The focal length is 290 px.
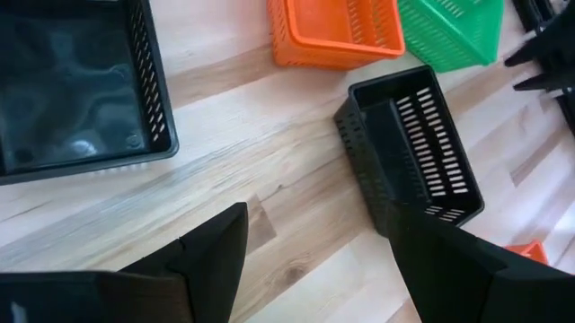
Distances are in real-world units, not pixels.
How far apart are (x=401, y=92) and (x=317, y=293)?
0.733 ft

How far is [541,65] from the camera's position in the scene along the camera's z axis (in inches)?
19.95

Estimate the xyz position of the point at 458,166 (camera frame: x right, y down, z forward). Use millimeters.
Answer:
(169, 2, 291)

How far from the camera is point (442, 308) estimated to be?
0.243ft

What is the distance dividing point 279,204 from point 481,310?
204 millimetres

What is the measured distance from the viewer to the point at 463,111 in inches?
15.44

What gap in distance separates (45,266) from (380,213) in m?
0.26

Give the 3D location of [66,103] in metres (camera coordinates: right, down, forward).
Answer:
(-0.159, -0.043, 0.204)

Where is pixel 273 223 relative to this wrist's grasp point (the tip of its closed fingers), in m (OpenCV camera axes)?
(-0.025, 0.033, 0.144)

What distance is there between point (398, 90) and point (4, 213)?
1.117ft

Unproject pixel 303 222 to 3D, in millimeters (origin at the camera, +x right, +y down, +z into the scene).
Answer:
(12, 53, 265)

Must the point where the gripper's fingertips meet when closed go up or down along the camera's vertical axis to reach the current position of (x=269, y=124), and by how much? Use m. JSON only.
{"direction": "up", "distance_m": 0.056}

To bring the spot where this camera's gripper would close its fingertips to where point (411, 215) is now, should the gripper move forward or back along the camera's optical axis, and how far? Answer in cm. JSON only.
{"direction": "back", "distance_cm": 1.9}

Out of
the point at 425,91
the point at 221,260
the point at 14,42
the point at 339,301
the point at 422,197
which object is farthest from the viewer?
the point at 422,197

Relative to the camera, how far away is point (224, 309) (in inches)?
3.17

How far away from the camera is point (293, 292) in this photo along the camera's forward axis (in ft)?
0.82

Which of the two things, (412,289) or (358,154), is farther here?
(358,154)

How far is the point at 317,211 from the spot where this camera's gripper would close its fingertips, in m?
0.17

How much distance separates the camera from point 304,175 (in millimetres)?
274

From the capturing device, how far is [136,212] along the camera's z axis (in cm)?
21.1

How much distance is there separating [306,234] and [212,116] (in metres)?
0.13

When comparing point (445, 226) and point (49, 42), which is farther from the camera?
point (49, 42)

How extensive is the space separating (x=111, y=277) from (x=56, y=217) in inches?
8.01

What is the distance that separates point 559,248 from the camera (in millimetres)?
438

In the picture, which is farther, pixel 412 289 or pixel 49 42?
pixel 49 42

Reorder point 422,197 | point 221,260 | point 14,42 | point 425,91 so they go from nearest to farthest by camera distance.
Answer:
point 221,260 < point 14,42 < point 425,91 < point 422,197

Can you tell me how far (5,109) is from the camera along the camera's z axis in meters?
0.19
